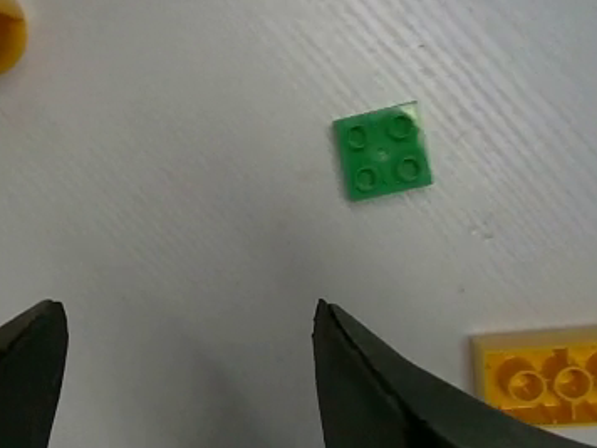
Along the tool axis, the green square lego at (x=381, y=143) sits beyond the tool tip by 0.102 meters.
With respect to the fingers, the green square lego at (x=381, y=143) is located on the right.
